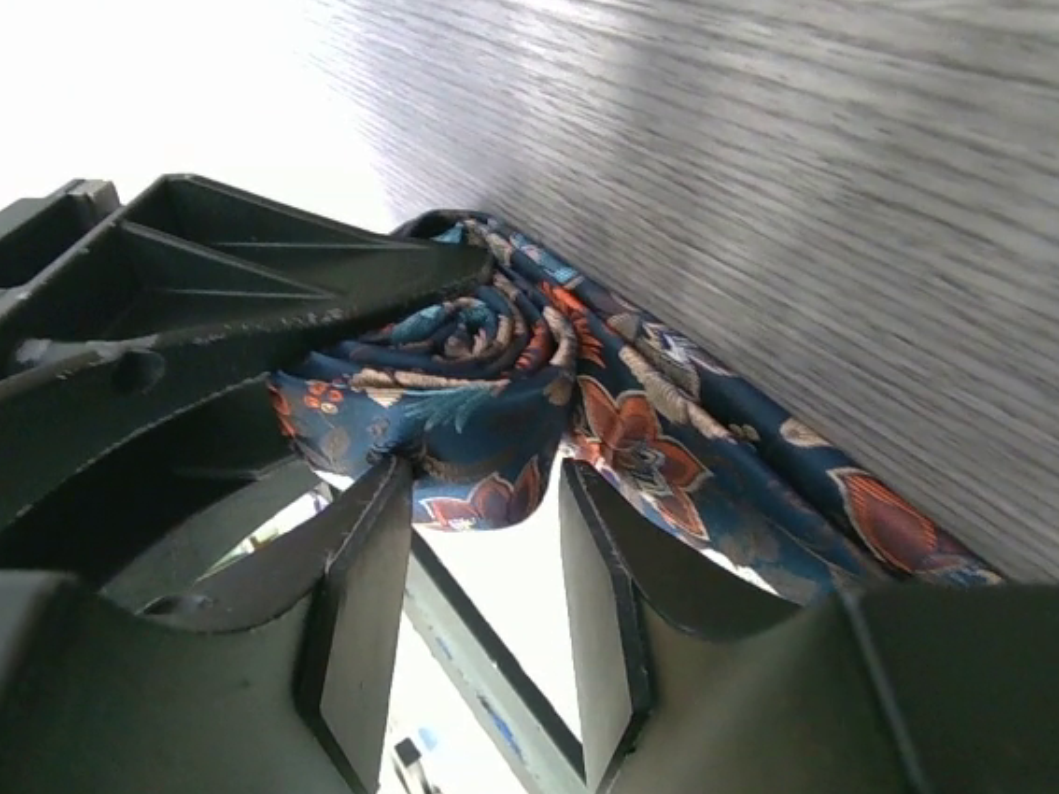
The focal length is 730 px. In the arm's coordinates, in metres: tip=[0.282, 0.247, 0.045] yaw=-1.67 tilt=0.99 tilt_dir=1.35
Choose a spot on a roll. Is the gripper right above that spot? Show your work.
Roll: at (494, 355)
Going straight down, the gripper lands at: (482, 470)
Offset right in the picture ≈ -0.009 m
Offset up in the picture ≈ 0.021 m
Picture right, in the arm's axes = (cos(yaw), sin(yaw)) = (cos(-1.67), sin(-1.67)) = (-0.099, -0.995)
Picture up, in the arm's axes = (-sin(yaw), cos(yaw)) = (0.995, -0.099)
Move = offset right · picture right + offset up · picture up = -0.009 · (-0.099, -0.995) + 0.021 · (0.995, -0.099) = (0.022, 0.007) m
Goal = tip + move = (0.282, 0.247) + (0.022, 0.007) = (0.304, 0.254) m
Distance to move = √(0.022² + 0.007²) = 0.023 m
Lined up (within 0.02 m)? 0.023 ≥ 0.02, so no
